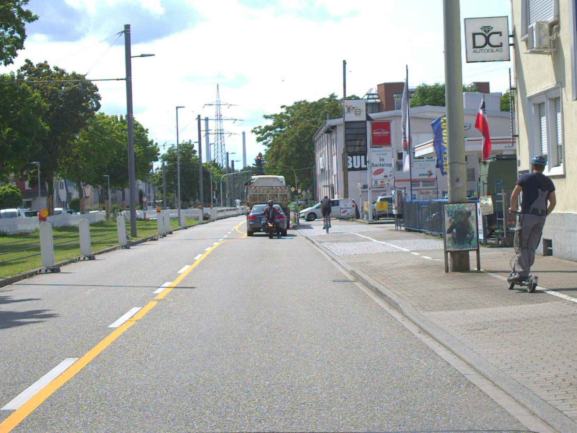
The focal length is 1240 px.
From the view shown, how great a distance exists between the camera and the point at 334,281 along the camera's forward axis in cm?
2359

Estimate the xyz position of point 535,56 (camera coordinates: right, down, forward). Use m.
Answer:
(5.51, -3.55, 27.56)

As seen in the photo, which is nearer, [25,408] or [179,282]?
[25,408]

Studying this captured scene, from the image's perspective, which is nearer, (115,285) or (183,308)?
(183,308)

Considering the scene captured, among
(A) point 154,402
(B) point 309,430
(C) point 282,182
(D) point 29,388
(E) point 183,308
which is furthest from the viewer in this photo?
(C) point 282,182

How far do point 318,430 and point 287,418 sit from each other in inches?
19.9

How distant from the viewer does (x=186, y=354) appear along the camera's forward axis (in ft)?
39.6

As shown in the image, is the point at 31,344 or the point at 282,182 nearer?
the point at 31,344

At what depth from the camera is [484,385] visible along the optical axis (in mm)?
10085

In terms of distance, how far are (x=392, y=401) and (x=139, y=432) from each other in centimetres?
205

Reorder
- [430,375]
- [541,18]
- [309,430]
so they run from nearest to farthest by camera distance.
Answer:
[309,430] < [430,375] < [541,18]

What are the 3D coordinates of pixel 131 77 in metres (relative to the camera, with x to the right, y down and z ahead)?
(-7.49, -6.56, 58.66)

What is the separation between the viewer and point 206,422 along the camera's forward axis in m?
8.17

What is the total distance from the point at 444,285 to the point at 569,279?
6.52 ft

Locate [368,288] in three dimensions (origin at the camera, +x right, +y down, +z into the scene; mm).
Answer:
(1390, 1252, 21584)

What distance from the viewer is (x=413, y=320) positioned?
1584 cm

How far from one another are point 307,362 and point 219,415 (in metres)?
3.06

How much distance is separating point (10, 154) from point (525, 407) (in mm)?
65243

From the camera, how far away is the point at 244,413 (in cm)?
858

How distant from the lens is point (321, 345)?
12900 millimetres

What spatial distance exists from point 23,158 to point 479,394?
6828 cm

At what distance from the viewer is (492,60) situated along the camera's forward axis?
28.4 meters

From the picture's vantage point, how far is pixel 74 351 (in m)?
12.4
